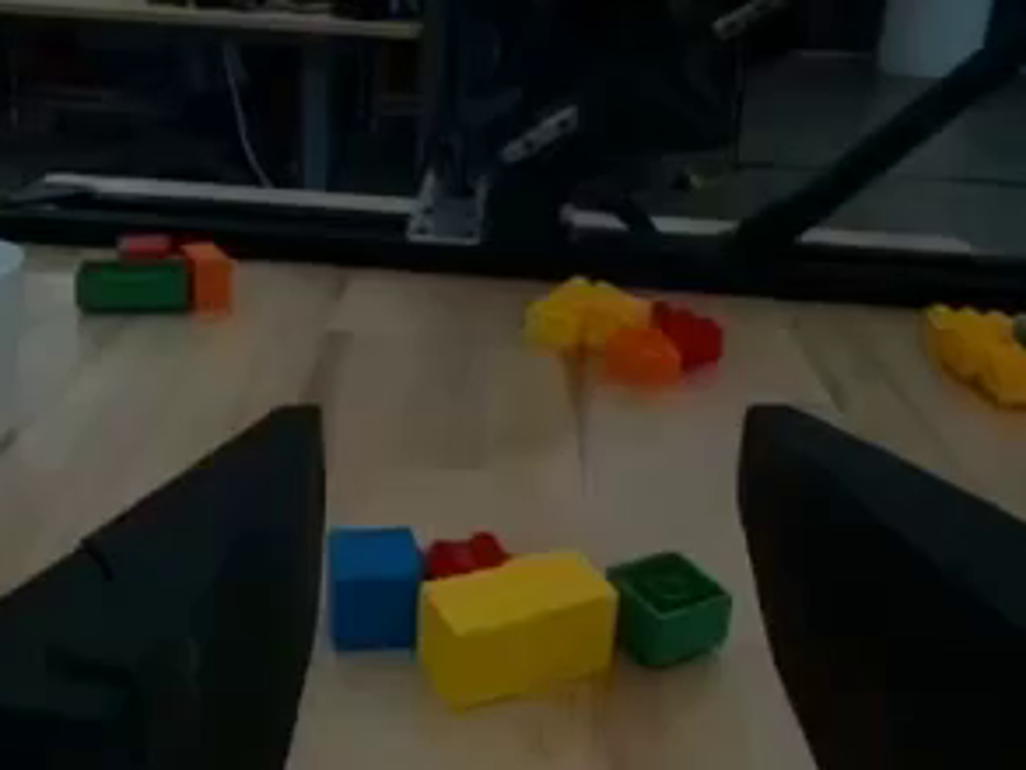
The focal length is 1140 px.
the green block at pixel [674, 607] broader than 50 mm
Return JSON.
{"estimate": false}

